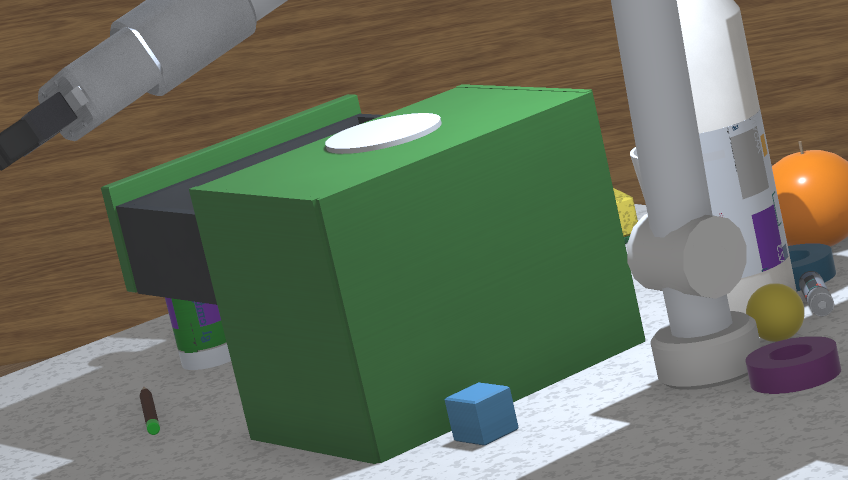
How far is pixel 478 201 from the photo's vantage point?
234.7cm

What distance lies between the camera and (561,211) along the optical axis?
2.395 m

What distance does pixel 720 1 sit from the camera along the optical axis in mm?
2385

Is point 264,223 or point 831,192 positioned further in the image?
point 831,192

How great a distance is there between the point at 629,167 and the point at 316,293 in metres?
3.604

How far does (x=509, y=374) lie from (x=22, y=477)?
0.390 m

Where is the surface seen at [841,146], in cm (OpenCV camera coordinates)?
(74.6, -16.7, 578.8)

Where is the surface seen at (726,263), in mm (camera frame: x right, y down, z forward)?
(215, 17, 2300)

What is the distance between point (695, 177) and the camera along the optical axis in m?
2.290

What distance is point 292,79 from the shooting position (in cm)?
593.4

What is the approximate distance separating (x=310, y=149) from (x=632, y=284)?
0.263 meters

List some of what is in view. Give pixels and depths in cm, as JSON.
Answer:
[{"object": "cube", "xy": [481, 413], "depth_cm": 228.9}, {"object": "coaster", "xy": [383, 133], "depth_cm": 240.6}]

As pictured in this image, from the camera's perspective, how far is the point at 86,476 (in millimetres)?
2437

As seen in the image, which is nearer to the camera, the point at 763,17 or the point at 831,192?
the point at 831,192

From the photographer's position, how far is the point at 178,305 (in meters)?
2.644

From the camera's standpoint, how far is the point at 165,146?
6.014 m

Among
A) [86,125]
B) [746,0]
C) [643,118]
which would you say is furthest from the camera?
[746,0]

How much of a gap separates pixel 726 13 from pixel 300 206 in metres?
0.357
